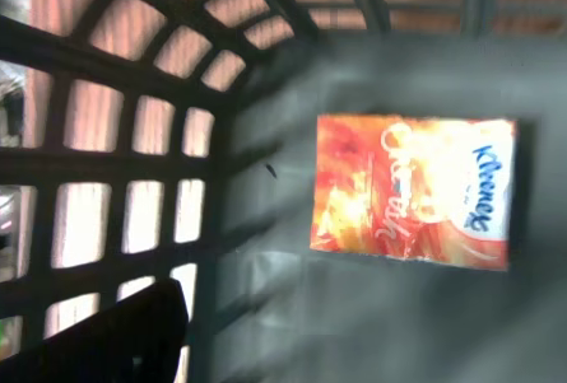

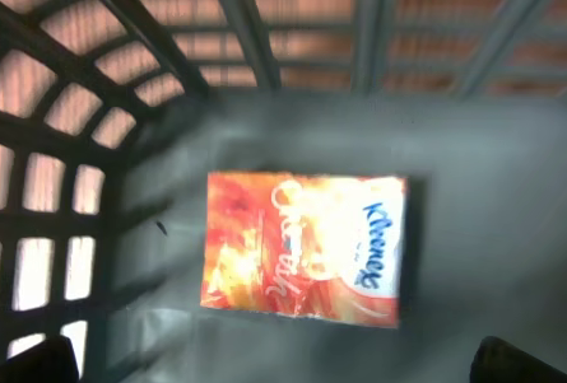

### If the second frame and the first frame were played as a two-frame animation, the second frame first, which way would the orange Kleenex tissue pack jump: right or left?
right

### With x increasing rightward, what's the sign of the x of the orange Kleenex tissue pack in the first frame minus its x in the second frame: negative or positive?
positive

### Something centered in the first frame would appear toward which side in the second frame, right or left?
left

